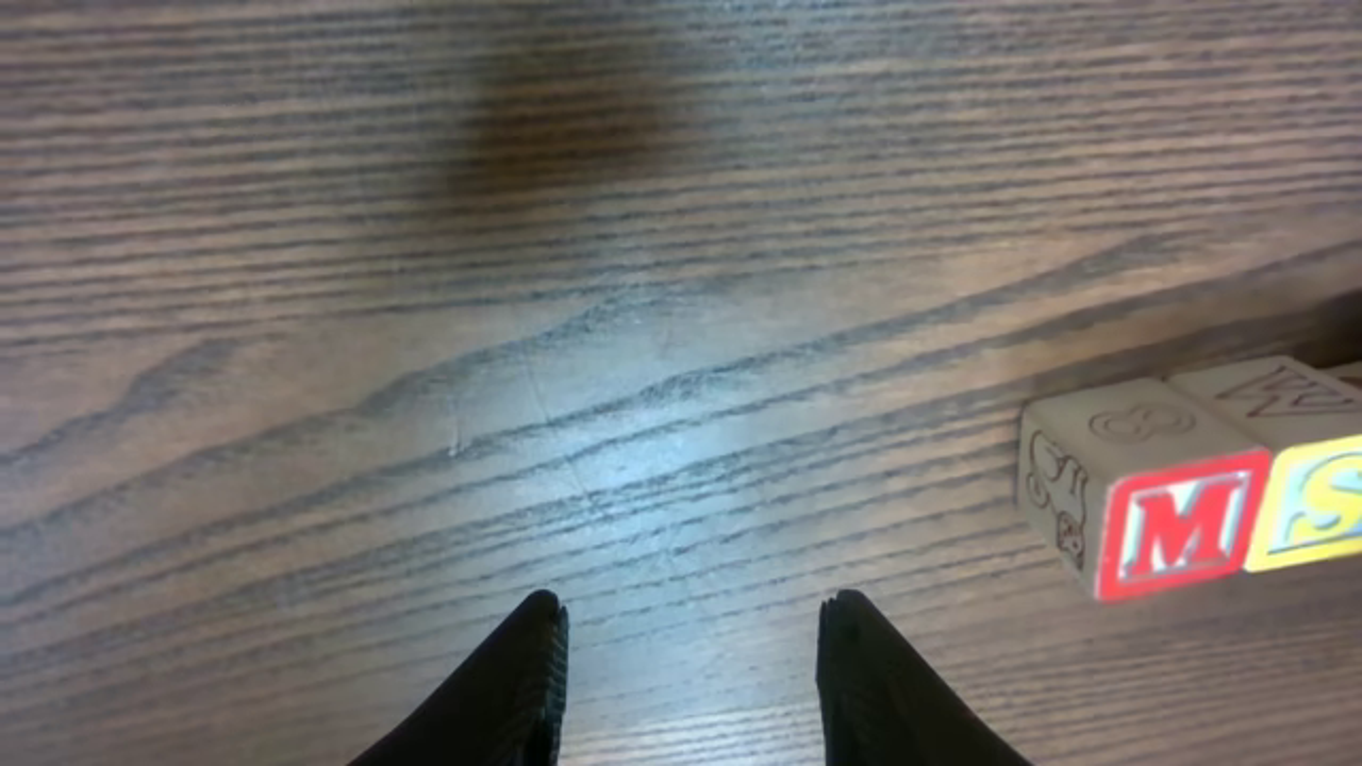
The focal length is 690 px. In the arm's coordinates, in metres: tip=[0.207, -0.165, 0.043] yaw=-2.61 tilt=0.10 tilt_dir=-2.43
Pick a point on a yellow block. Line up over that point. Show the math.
Yellow block: at (1307, 530)
Where the gripper would land: (655, 436)
Gap right in the image: about 0.124 m
Gap up in the image: about -0.010 m
Image right, in the arm's axes = (cos(yaw), sin(yaw)) = (cos(-2.61), sin(-2.61)) = (-0.862, -0.507)
Image up, in the arm's axes = (-sin(yaw), cos(yaw)) = (0.507, -0.862)
Move = gap right * image right + gap up * image up = 0.124 * (-0.862, -0.507) + (-0.010) * (0.507, -0.862) = (-0.112, -0.054) m
New position = tip + move = (0.207, -0.165) + (-0.112, -0.054) = (0.095, -0.219) m
Distance to move = sqrt((-0.112)^2 + (-0.054)^2) = 0.124 m
Lined up to begin with (within 0.02 m)? 0.124 >= 0.02, so no
